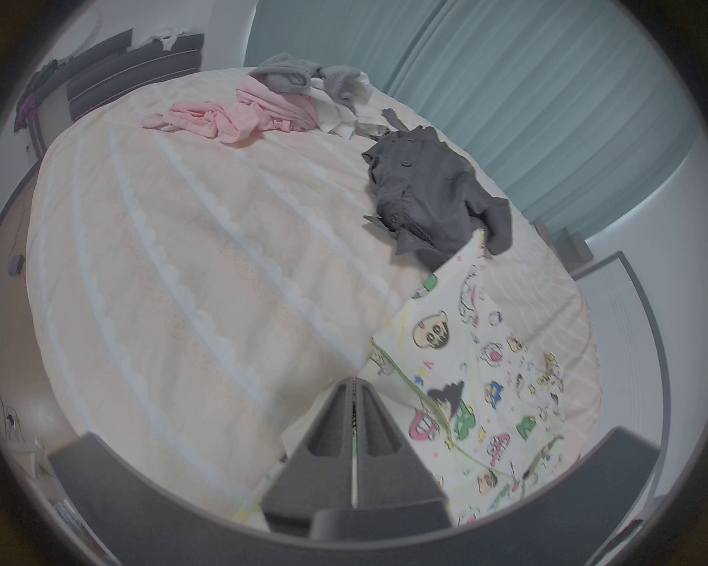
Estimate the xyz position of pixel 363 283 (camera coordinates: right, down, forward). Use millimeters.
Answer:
(11, 1, 202)

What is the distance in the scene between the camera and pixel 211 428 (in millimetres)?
98

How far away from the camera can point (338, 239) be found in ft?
0.70

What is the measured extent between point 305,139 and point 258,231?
228 millimetres

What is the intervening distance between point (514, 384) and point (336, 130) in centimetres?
58.6

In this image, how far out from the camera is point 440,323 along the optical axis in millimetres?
201

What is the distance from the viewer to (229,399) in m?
0.11

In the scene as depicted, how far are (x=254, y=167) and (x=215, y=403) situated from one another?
0.27 meters

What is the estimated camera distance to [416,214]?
19.8 cm

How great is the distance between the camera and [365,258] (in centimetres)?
21.8

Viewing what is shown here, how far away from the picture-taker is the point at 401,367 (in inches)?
6.78

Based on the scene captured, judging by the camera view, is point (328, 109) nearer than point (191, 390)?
No

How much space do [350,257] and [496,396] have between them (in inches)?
11.27

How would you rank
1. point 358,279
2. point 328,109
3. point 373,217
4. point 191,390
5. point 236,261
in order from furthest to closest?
point 328,109
point 373,217
point 358,279
point 236,261
point 191,390

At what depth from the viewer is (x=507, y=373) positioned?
23.3 centimetres

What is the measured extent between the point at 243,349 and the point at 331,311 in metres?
0.08

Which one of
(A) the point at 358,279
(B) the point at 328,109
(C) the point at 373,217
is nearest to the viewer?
(A) the point at 358,279

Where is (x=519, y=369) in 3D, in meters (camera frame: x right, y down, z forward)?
(0.289, 0.149, 0.246)

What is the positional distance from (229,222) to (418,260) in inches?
9.17

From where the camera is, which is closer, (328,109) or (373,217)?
(373,217)

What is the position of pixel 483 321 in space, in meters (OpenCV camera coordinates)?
(0.204, 0.060, 0.259)

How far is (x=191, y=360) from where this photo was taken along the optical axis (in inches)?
4.45

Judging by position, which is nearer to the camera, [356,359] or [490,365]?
[356,359]
